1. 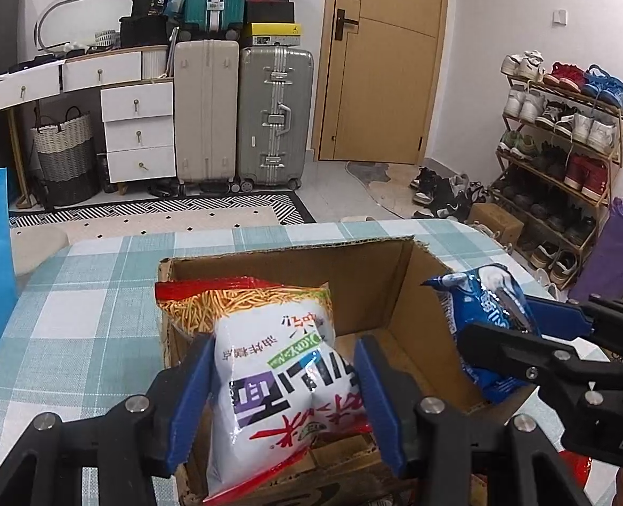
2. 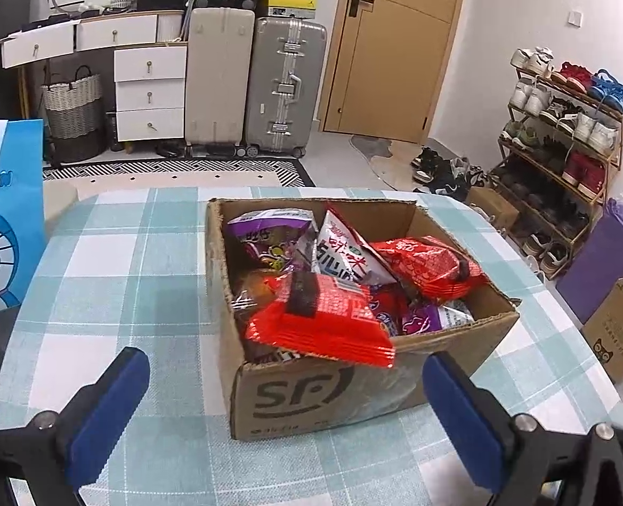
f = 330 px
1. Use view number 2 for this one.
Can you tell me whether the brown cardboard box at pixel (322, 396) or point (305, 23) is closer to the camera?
brown cardboard box at pixel (322, 396)
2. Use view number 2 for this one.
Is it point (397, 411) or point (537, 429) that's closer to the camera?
point (537, 429)
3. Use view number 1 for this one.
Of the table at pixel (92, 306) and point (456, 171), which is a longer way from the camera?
point (456, 171)
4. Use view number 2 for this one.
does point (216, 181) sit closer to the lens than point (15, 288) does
No
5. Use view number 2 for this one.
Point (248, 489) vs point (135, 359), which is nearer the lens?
point (135, 359)
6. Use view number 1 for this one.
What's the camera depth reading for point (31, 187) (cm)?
170
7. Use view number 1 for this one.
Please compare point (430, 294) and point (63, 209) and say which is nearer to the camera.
point (430, 294)
